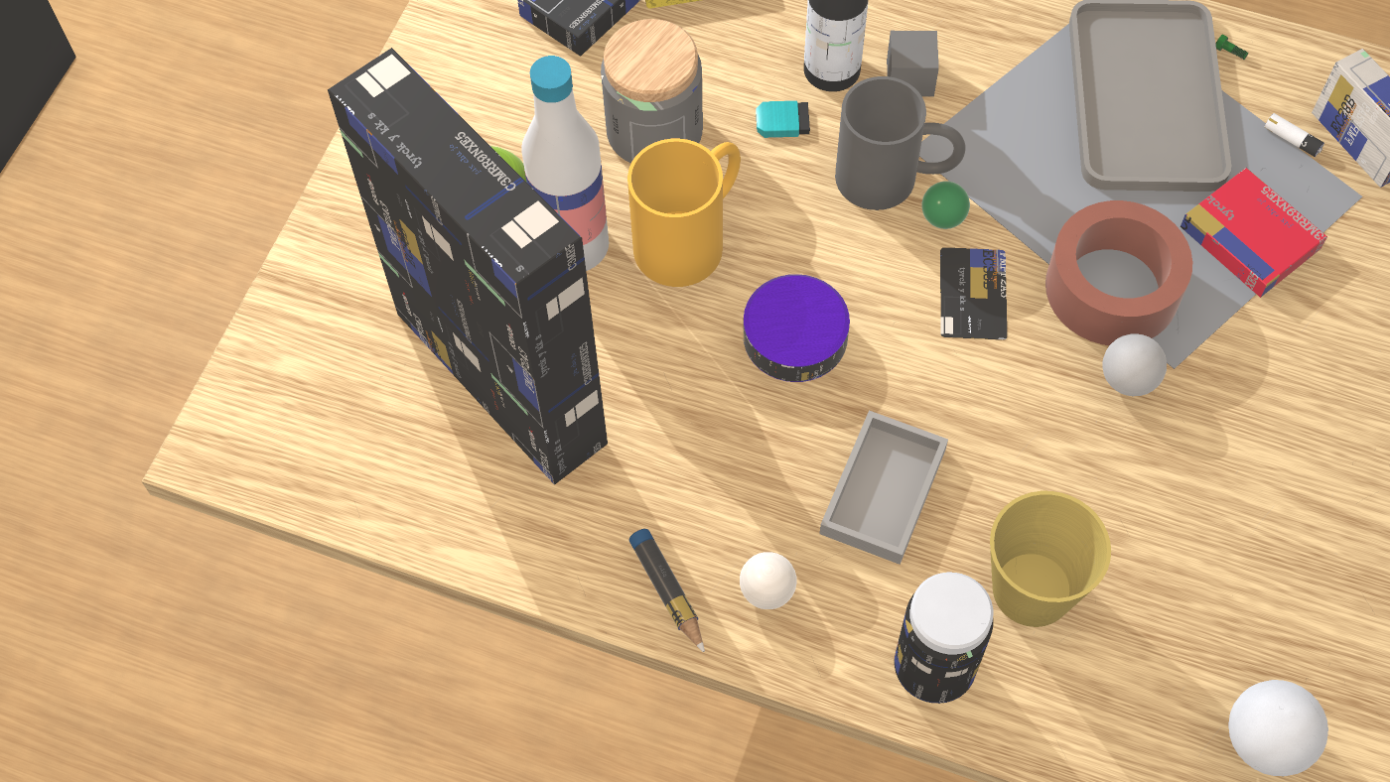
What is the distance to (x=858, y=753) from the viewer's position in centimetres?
197.5

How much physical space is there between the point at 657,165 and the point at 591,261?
100 mm

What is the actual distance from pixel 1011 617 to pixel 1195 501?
180mm

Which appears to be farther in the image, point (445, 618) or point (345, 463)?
point (445, 618)

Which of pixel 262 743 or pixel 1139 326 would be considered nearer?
pixel 1139 326

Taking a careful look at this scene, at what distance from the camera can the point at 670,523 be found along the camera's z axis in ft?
4.599

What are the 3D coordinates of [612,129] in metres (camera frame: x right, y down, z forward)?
(-0.070, -0.221, 1.532)

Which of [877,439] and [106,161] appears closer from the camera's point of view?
[877,439]

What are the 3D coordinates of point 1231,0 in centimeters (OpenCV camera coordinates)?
(72.6, -52.9, 245.4)

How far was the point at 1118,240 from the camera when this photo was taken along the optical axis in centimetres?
149.9

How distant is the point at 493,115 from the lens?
1.585 meters

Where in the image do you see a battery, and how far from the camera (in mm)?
(1294, 135), 1548 mm

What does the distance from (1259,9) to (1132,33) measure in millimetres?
933

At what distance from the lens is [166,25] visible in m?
2.457

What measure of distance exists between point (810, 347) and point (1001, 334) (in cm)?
16.4

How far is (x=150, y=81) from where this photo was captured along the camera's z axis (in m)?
2.413

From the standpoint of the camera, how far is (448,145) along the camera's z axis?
3.940 ft

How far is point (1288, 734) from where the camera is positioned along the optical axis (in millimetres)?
1252

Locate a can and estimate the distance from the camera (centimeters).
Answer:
(795,327), 144.1 centimeters
